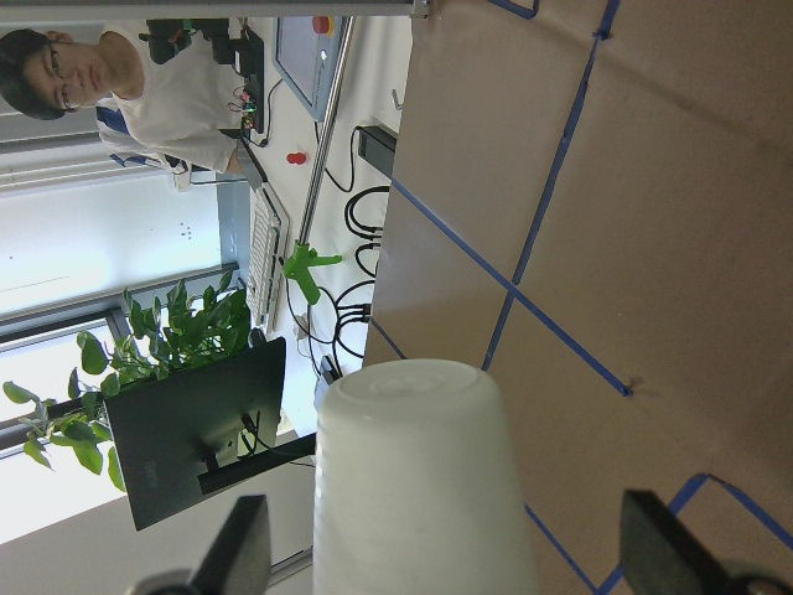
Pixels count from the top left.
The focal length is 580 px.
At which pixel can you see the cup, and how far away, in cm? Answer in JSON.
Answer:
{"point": [415, 485], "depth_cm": 15.2}
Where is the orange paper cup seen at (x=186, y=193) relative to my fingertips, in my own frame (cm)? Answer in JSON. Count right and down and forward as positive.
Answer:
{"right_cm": null, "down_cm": null, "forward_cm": null}
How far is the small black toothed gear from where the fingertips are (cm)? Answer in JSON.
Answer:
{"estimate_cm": null}
